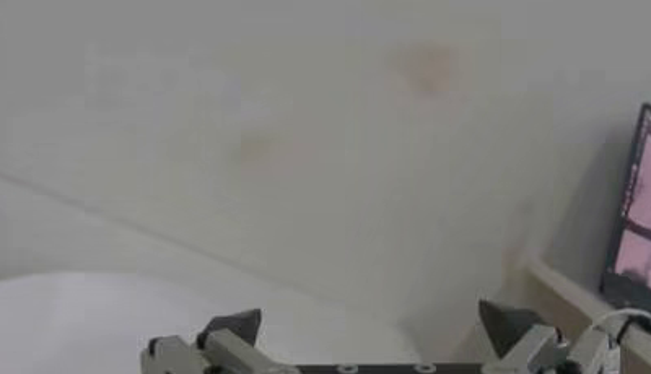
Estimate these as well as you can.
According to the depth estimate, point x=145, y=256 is 0.59 m from the camera.
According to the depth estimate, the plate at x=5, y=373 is 0.32 m from the camera.
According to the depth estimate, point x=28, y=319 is 0.37 m from the camera.
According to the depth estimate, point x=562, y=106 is 0.71 m from the camera.
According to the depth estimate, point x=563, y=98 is 0.70 m from the camera.
